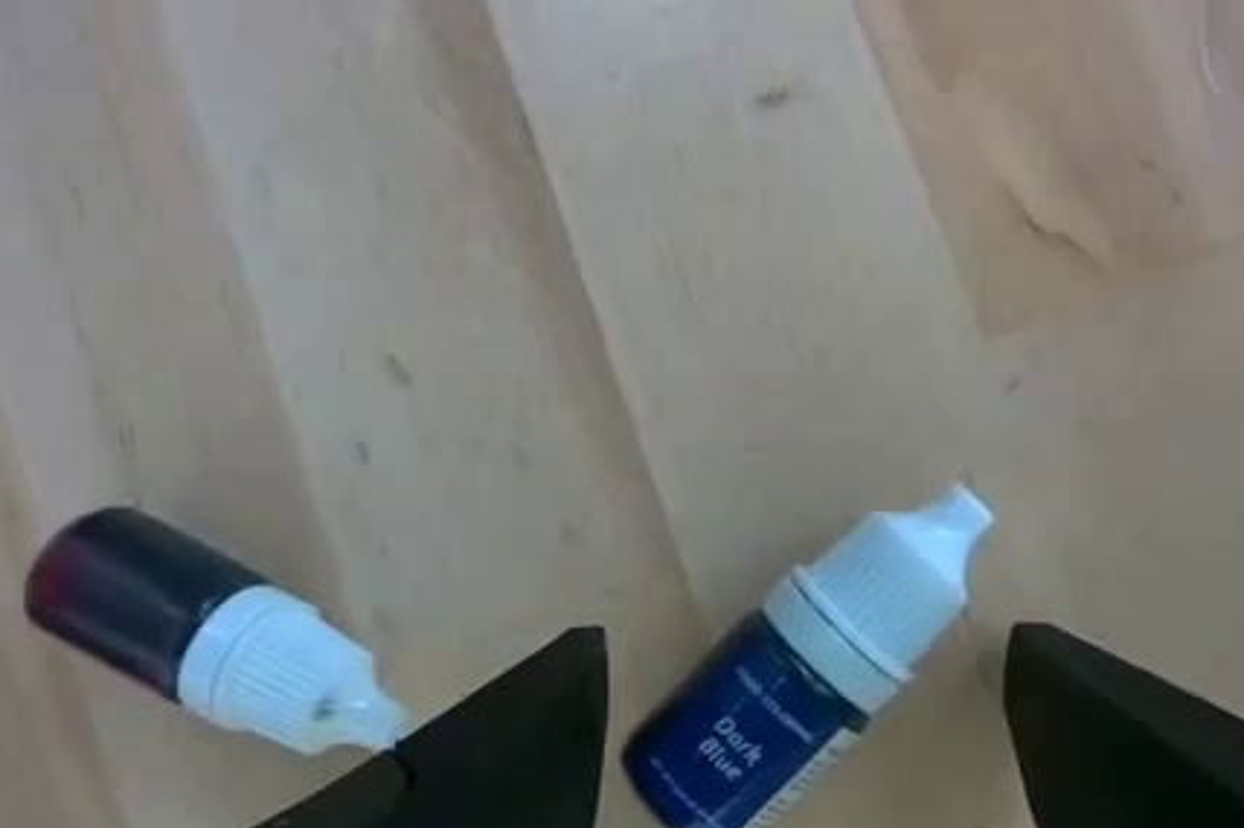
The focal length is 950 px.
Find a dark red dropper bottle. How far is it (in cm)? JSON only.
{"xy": [196, 617], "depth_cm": 11.5}
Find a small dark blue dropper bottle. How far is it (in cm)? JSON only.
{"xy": [789, 692], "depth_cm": 9.9}
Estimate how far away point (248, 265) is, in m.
0.131
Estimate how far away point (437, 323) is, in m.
0.125
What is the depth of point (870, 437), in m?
0.114
